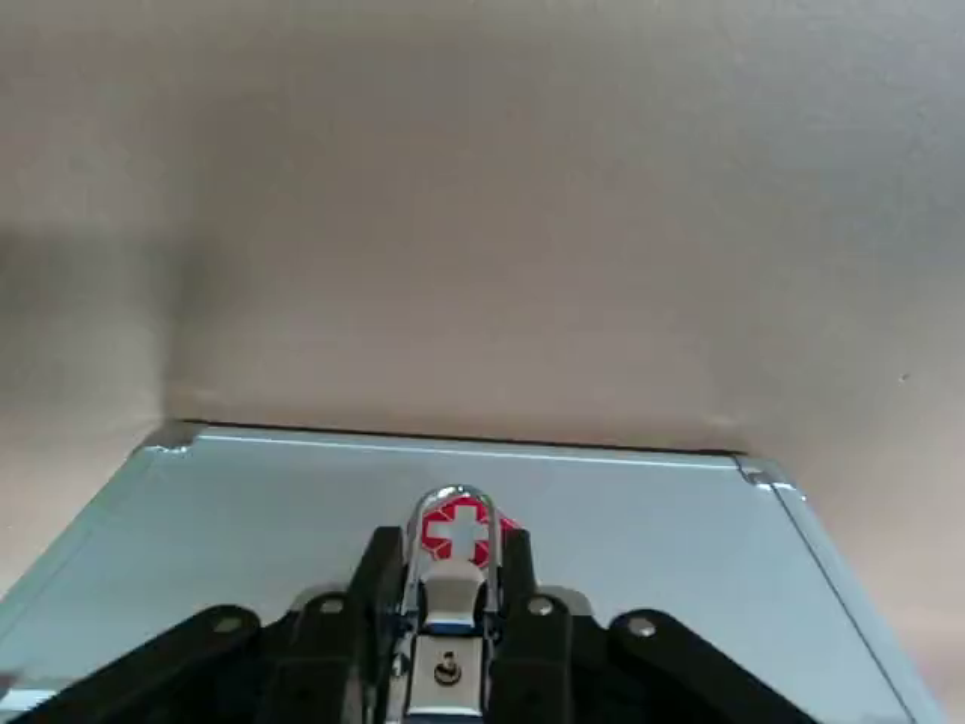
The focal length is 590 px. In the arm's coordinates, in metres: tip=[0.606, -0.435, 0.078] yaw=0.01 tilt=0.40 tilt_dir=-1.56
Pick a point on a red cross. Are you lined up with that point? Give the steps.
Red cross: at (454, 533)
Going straight down, the gripper lands at: (454, 560)
Offset right in the picture ~ -0.001 m
Offset up in the picture ~ -0.010 m, after correcting for the viewing angle (in raw pixels, the point is above the landing spot)
Picture right, in the arm's axes = (cos(yaw), sin(yaw)) = (cos(0.01), sin(0.01)) = (1.000, 0.010)
Picture up, in the arm's axes = (-sin(yaw), cos(yaw)) = (-0.010, 1.000)
Move = offset right * picture right + offset up * picture up = -0.001 * (1.000, 0.010) + (-0.010) * (-0.010, 1.000) = (-0.001, -0.010) m
New position = tip + move = (0.606, -0.435) + (-0.001, -0.010) = (0.605, -0.445) m
Length of the move = sqrt((-0.001)**2 + (-0.010)**2) = 0.010 m
Lined up (within 0.02 m)? 0.010 < 0.02, so yes
